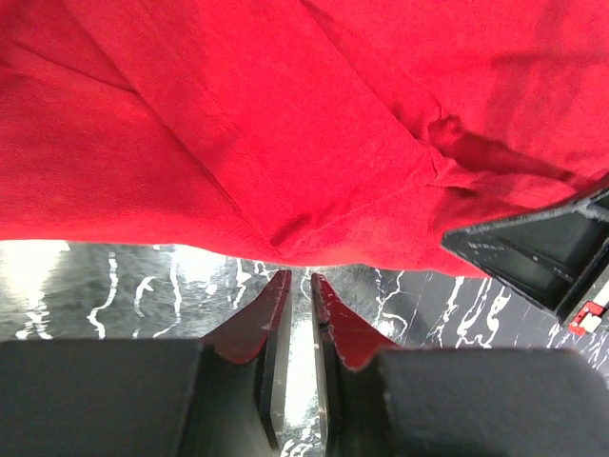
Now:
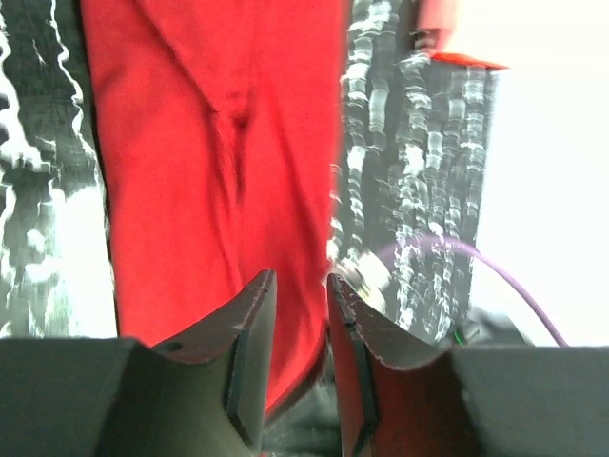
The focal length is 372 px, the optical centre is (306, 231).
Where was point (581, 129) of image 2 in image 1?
out of view
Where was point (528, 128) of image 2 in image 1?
out of view
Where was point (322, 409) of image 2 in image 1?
out of view
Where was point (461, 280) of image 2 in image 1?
out of view
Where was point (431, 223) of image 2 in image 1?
out of view
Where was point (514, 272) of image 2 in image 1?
out of view
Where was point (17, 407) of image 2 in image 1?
on the gripper
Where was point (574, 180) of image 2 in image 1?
out of view
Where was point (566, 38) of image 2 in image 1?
out of view
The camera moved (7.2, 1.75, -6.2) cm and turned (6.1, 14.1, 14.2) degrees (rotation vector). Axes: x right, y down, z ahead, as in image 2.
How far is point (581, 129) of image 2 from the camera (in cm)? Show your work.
In image 1: out of view, so can't triangulate
Estimated depth ~ 62.2 cm
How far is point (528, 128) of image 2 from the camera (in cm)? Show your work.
In image 1: out of view, so can't triangulate
Estimated depth ~ 67.7 cm
